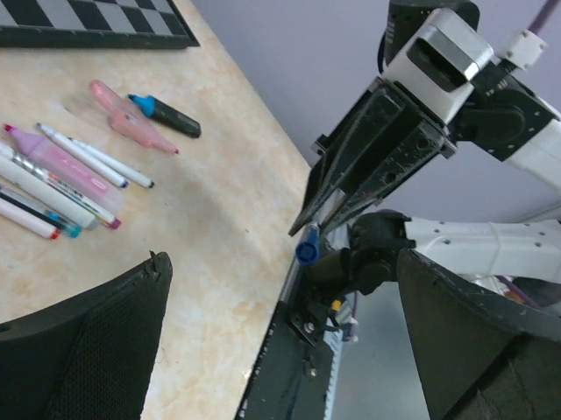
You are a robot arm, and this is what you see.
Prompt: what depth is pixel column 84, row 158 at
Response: 33.0 cm

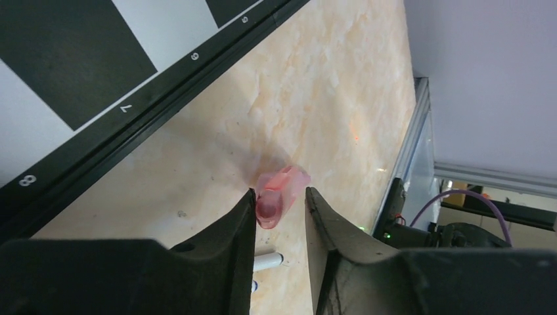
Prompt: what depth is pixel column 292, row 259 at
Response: 24.7 cm

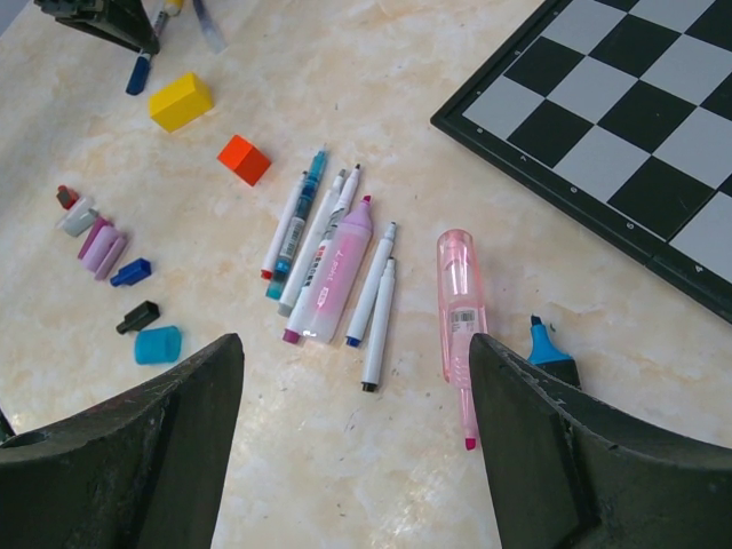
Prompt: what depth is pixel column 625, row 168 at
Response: 26.3 cm

